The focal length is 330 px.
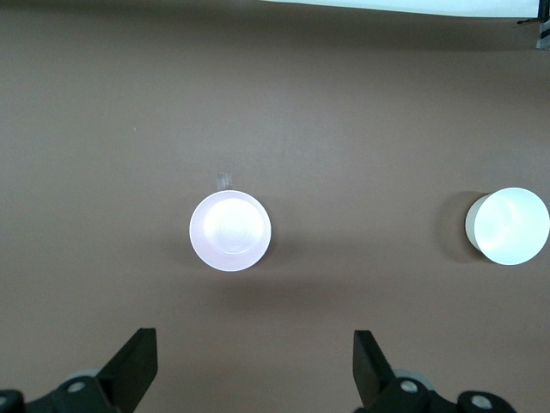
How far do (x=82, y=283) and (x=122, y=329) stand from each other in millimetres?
96

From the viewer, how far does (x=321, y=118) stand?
52.5 cm

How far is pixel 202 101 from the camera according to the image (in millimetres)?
517

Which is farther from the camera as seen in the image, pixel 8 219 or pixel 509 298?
pixel 509 298

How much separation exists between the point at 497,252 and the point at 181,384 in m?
0.56

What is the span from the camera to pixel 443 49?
525mm

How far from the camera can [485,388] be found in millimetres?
561

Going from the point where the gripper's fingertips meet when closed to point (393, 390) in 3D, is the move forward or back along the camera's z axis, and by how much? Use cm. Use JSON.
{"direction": "back", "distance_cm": 6.1}

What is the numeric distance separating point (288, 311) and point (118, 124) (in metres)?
0.40

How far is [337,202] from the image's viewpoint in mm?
534

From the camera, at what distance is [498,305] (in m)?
0.55

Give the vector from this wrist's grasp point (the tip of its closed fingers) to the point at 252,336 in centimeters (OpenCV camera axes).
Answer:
(-3.1, 14.4, 37.8)

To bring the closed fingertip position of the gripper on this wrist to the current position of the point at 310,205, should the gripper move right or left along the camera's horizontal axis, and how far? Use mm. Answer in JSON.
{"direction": "right", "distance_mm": 63}

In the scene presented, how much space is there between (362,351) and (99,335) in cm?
53.5

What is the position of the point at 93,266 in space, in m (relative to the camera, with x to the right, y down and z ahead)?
(-0.293, 0.089, 0.526)

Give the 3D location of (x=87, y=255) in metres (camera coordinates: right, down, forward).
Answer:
(-0.302, 0.071, 0.525)

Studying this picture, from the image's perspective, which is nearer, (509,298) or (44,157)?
(44,157)

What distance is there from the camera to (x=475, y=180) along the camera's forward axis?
54.0 centimetres

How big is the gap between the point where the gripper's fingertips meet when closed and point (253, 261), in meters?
0.35

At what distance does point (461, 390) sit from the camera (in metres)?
0.56

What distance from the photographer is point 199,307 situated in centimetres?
53.7

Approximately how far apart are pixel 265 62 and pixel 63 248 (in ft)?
1.42

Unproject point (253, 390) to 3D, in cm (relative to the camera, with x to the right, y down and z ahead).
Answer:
(-3.9, 29.7, 54.7)

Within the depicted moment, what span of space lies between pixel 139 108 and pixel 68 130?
0.379 ft
